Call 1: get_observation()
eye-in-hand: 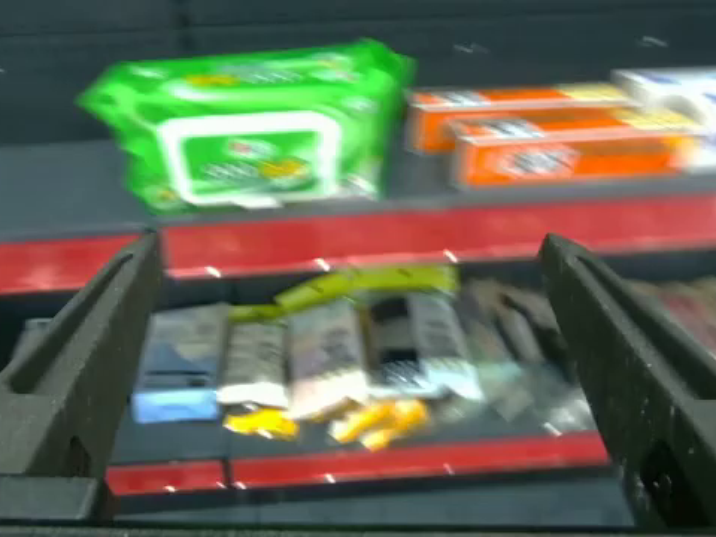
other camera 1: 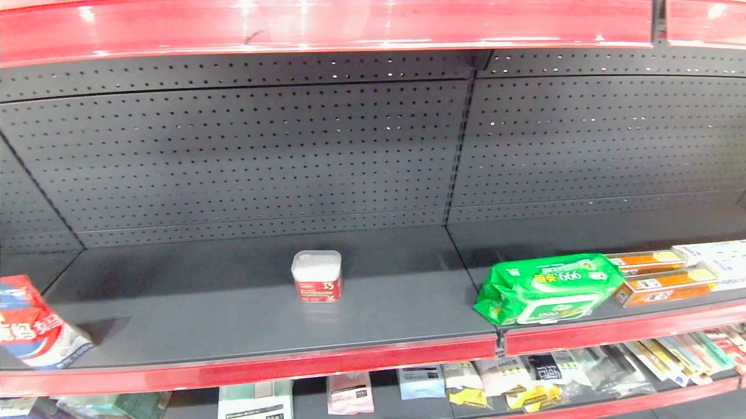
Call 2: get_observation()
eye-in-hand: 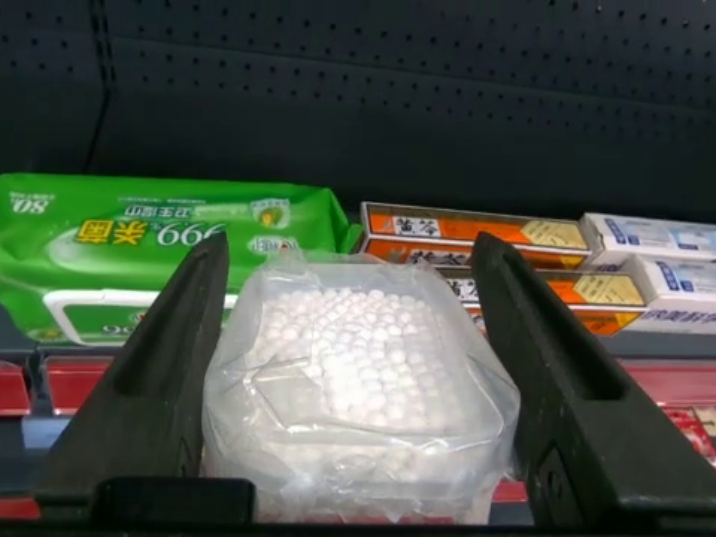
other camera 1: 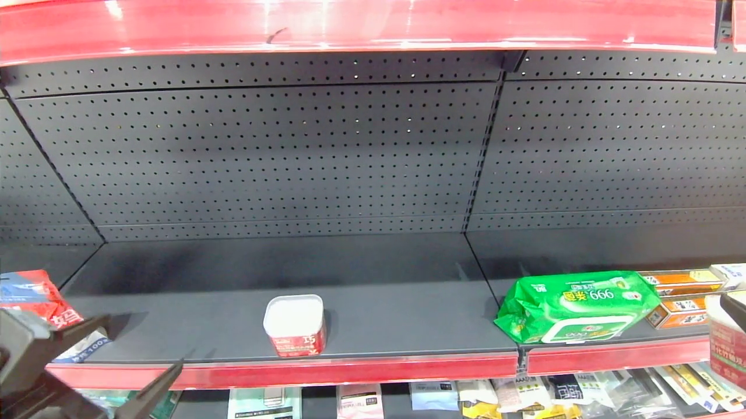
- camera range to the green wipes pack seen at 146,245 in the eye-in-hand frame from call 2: 248 mm.
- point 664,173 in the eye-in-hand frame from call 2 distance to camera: 594 mm.
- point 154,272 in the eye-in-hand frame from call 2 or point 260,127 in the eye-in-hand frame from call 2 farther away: Point 260,127 in the eye-in-hand frame from call 2.
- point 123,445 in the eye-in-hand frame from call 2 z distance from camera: 69 mm.
